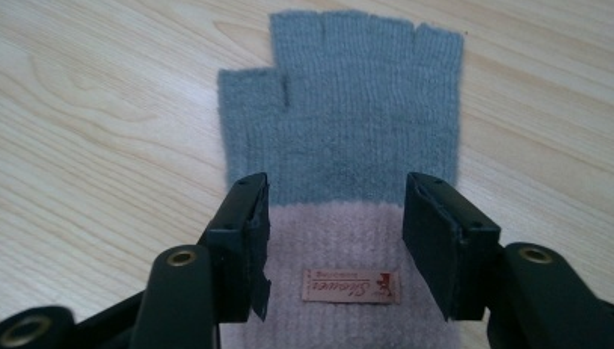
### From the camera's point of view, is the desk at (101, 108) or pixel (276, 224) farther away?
The desk at (101, 108).

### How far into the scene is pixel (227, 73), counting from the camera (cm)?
16.1 cm.

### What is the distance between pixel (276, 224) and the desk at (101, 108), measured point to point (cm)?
10.7 cm.

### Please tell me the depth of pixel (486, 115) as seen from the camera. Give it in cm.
15.4 cm.

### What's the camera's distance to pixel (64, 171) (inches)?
5.7 in.

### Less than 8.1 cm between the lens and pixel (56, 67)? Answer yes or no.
No.

